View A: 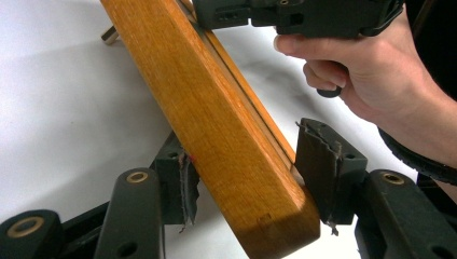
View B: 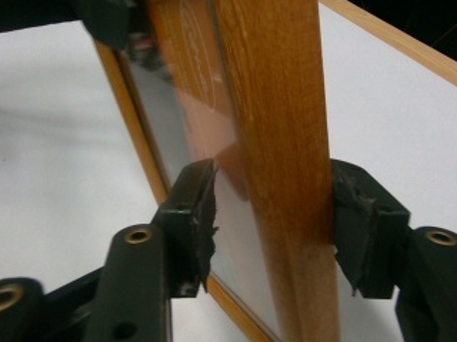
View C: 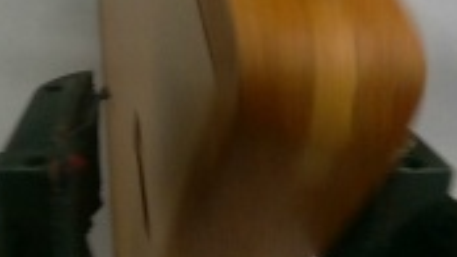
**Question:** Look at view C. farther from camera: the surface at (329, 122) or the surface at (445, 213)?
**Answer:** Of the surface at (329, 122) and the surface at (445, 213), the more distant from the viewpoint is the surface at (445, 213).

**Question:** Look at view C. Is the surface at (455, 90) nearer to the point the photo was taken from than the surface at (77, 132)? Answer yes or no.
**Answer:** No

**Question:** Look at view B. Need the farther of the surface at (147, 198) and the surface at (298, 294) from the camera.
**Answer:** As for the surface at (147, 198) and the surface at (298, 294), the farther away is the surface at (147, 198).

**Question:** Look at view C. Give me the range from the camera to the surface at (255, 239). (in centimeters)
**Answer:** The surface at (255, 239) appears at a camera distance of 7.5 centimetres.

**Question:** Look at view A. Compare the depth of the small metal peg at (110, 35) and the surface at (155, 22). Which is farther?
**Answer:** Measured from the camera, the farther of the small metal peg at (110, 35) and the surface at (155, 22) is the small metal peg at (110, 35).

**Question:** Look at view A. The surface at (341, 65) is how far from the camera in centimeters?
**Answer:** The camera sees the surface at (341, 65) at a depth of 18.7 centimetres.

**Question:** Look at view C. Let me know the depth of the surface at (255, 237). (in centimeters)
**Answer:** The depth of the surface at (255, 237) is 7.4 centimetres.

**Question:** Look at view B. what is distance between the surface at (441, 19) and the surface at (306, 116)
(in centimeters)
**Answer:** The estimated distance from the surface at (306, 116) to the surface at (441, 19) is 161.4 centimetres.

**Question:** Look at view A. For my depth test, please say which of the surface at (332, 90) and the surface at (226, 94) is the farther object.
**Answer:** Depth comparison of the surface at (332, 90) and the surface at (226, 94): the farther is the surface at (332, 90).

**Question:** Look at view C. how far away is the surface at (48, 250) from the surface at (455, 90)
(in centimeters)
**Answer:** The segment joining the surface at (455, 90) and the surface at (48, 250) has a length of 23.2 centimetres.

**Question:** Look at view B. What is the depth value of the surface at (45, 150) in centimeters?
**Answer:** The camera sees the surface at (45, 150) at a depth of 28.9 centimetres.

